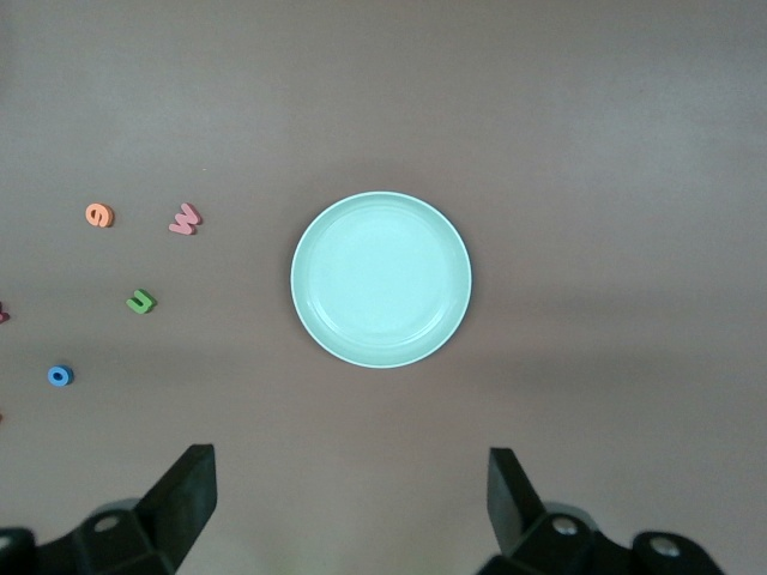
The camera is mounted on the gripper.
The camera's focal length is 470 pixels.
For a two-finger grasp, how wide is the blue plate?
196 millimetres
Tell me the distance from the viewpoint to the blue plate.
526 millimetres
